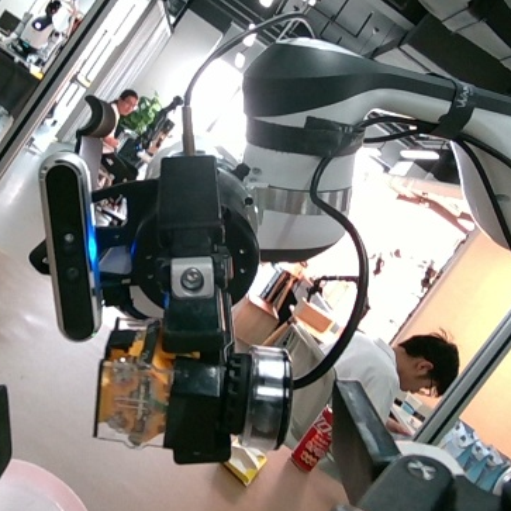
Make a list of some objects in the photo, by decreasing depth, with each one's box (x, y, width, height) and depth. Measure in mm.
1. red soda can: [290, 405, 42, 67]; 1303 mm
2. yellow box: [224, 443, 43, 43]; 1089 mm

